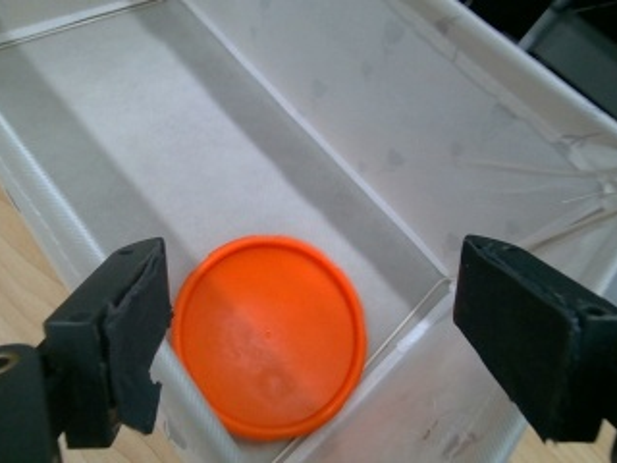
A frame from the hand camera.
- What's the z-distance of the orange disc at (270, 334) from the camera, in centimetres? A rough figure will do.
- About 32 centimetres.
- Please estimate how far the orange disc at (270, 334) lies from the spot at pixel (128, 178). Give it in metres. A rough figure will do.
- About 0.18 metres.
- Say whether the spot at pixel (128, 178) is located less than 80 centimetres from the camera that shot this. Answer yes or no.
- Yes.
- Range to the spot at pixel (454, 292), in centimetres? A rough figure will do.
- About 39 centimetres.
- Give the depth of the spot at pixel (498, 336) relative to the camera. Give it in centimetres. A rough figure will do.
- About 9 centimetres.
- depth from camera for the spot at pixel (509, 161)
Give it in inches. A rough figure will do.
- About 12 inches.
